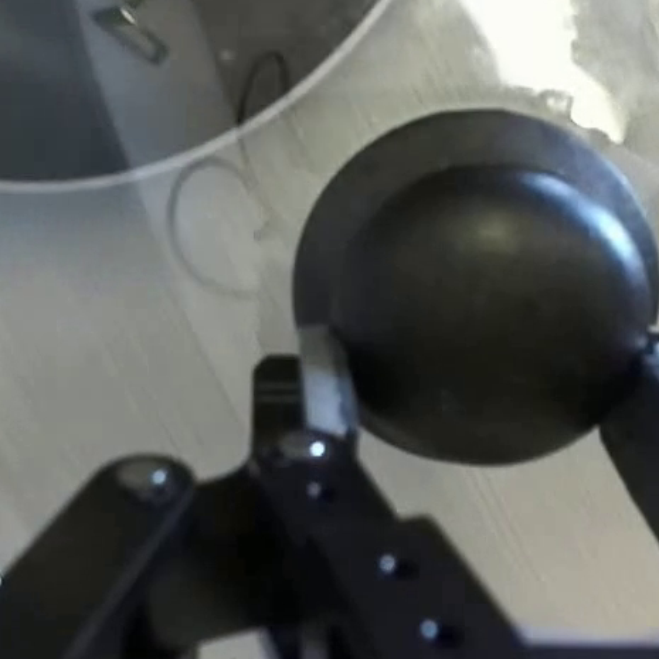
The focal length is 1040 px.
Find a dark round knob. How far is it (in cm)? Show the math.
Location: (475, 258)
Opposite edges: (386, 134), (582, 434)
Span in the image = √((582 - 386)² + (434 - 134)²) = 358 px
Actual span ≈ 5.6 cm
Depth = focal length · actual span / span in the image = 1040 · 5.6 / 358 = 16.3 cm
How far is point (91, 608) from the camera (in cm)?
9.6
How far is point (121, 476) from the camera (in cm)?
11.6
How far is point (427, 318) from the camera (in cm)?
15.6
